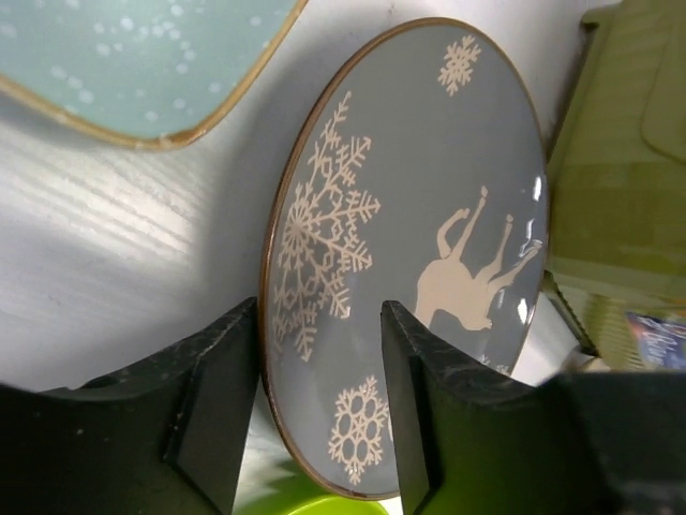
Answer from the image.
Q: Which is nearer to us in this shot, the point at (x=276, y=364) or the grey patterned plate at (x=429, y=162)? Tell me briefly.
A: Going with the point at (x=276, y=364).
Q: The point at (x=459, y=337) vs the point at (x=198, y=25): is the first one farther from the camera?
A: Yes
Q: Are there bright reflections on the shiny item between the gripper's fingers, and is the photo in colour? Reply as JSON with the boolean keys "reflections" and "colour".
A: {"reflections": true, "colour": true}
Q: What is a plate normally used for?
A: A plate is normally used for serving or eating food.
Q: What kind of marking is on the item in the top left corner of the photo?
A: It has small pale dots scattered over its surface.
